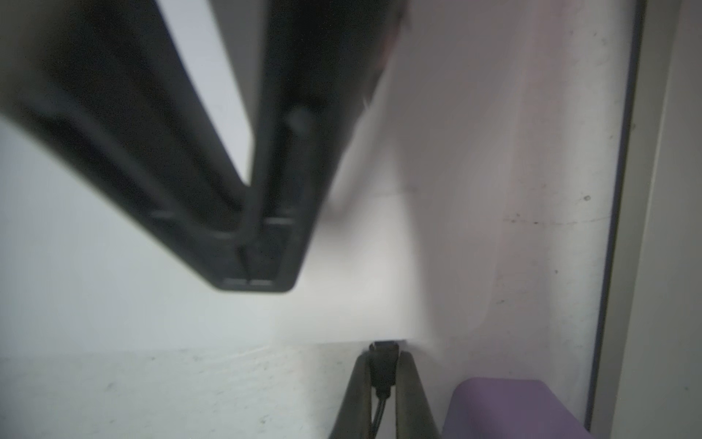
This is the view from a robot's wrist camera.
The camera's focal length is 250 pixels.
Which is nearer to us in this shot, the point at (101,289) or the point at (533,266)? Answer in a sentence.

Of the point at (101,289) and the point at (533,266), the shallower in depth is the point at (101,289).

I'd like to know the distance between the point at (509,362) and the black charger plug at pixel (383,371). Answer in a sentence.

As the crow flies, the point at (509,362) to the black charger plug at pixel (383,371) is 58 millimetres.

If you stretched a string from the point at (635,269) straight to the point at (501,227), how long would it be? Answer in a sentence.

The direct distance between the point at (635,269) and the point at (501,227) works out to 58 millimetres.

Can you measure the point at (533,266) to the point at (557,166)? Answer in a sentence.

The distance separating the point at (533,266) and the point at (557,166) is roughly 36 millimetres.

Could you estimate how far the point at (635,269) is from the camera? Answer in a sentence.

The depth at the point at (635,269) is 96 millimetres.

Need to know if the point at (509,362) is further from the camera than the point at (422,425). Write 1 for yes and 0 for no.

1

